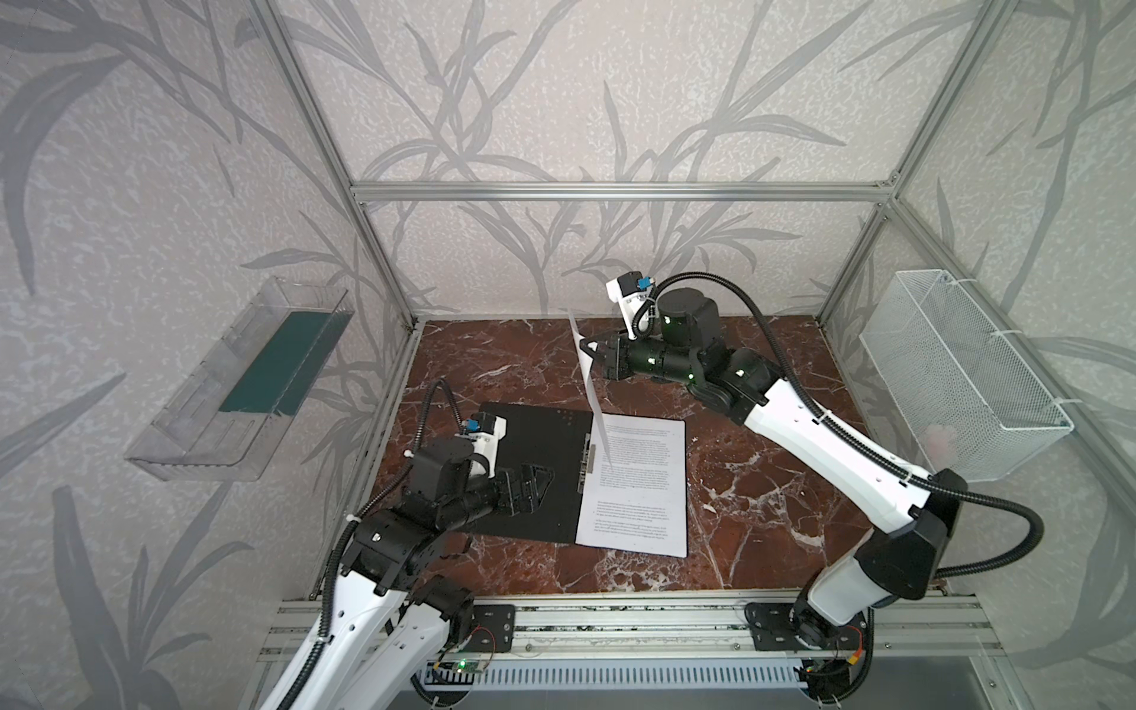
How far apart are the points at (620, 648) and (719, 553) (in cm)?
25.0
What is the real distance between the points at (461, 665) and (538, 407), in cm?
52.0
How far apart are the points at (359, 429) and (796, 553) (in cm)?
99.3
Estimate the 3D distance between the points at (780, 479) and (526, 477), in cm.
59.3
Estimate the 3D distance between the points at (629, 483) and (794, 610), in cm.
36.3
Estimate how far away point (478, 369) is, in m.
1.13
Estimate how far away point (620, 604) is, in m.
0.79
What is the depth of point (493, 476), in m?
0.62
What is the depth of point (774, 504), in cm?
90.2
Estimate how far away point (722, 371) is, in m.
0.52
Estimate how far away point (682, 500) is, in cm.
90.1
